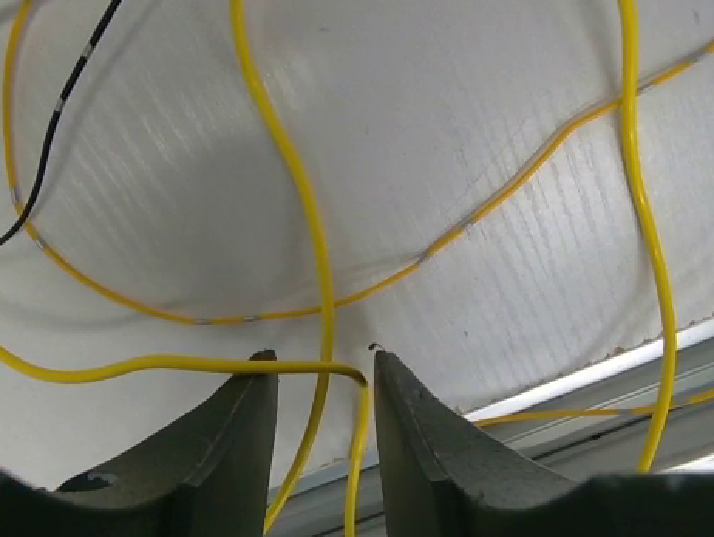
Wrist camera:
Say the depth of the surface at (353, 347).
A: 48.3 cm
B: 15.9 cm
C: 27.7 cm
B
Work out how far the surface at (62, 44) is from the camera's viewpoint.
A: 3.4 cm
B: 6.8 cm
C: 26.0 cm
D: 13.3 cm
D
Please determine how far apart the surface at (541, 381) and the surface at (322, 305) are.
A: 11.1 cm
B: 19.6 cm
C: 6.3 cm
C
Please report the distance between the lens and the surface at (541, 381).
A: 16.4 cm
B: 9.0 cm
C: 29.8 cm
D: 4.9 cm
A
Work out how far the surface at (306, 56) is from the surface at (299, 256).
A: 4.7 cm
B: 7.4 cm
A
